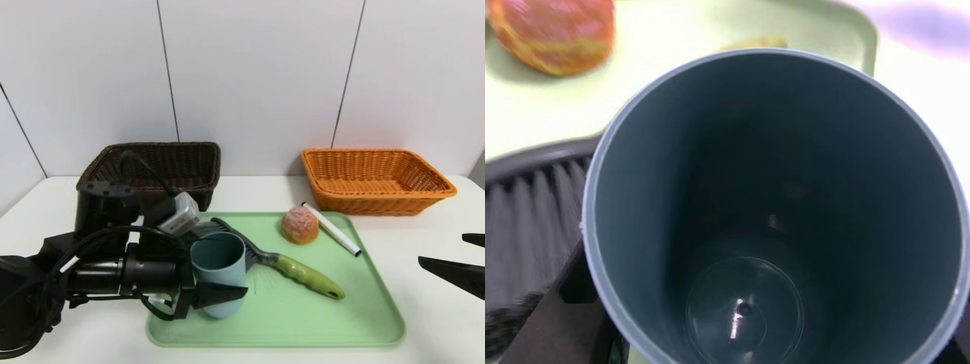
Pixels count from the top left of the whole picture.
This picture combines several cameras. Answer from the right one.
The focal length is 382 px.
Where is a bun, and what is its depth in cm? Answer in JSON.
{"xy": [553, 27], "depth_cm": 21.6}
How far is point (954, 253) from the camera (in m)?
0.070
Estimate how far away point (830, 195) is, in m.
0.117
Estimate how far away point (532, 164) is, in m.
0.167
